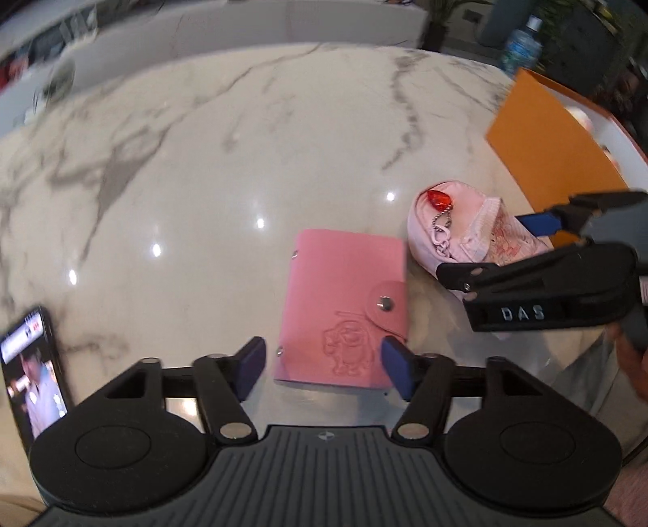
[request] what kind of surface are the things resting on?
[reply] they're on a shiny white marble-look tabletop with grey veins.
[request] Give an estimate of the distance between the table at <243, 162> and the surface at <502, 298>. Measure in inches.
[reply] Approximately 9.3 inches
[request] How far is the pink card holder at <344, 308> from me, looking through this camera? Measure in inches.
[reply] Approximately 7.1 inches
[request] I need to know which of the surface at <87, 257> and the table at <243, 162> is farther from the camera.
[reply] The table at <243, 162>
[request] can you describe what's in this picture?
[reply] a black gripper reaches toward a pink snap-closed holder with a cartoon figure on it, with a small pink pouch, an orange box, a phone and another gripper marked das around it.
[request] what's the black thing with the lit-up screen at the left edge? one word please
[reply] phone
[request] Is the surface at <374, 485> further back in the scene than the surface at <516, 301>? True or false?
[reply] False
